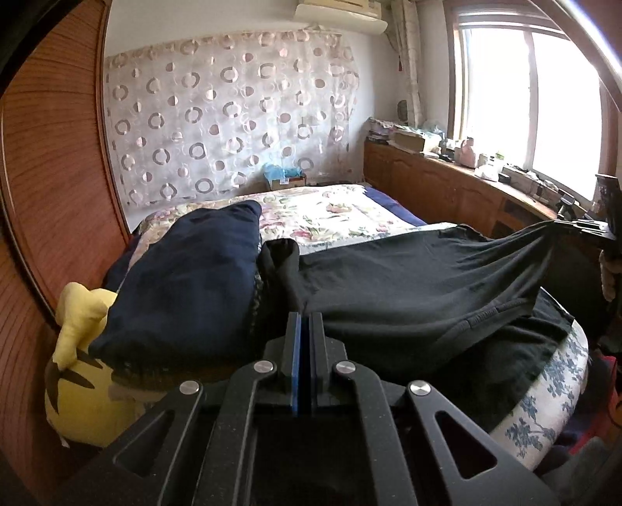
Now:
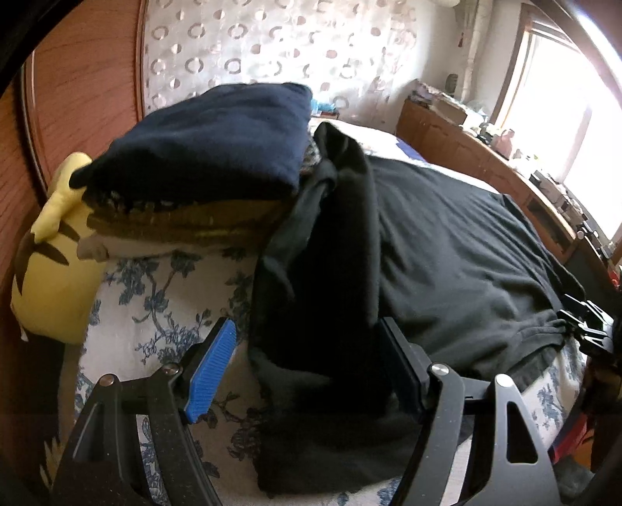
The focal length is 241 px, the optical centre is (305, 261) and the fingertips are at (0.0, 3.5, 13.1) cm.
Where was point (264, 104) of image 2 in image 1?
[215, 262]
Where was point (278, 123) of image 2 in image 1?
[227, 289]
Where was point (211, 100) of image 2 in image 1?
[174, 250]
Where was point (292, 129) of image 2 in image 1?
[238, 291]
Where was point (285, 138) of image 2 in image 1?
[233, 310]
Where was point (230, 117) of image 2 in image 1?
[190, 289]
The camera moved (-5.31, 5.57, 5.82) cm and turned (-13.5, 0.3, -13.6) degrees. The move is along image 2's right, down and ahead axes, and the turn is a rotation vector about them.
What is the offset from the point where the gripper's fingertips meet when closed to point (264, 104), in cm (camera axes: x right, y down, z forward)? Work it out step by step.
Match in image 1: (215, 262)
Lens distortion: too large to triangulate
Depth ≈ 17.2 cm
Right of the camera ≈ -3.5 cm
Down from the camera ≈ -13.4 cm
Offset = (right, down, depth) - fingertips = (-3.5, -13.4, 17.2) - (0.0, 3.5, 13.1) = (-3.5, -16.9, 4.1) cm
Would closing now pinch that exact spot? no
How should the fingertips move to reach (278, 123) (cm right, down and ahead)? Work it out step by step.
Match in image 1: (227, 289)
Lens distortion: too large to triangulate
Depth ≈ 15.4 cm
Right of the camera ≈ -1.9 cm
Down from the camera ≈ -10.0 cm
Offset = (right, down, depth) - fingertips = (-1.9, -10.0, 15.4) - (0.0, 3.5, 13.1) = (-1.9, -13.5, 2.3) cm
Would closing now pinch that exact spot? no
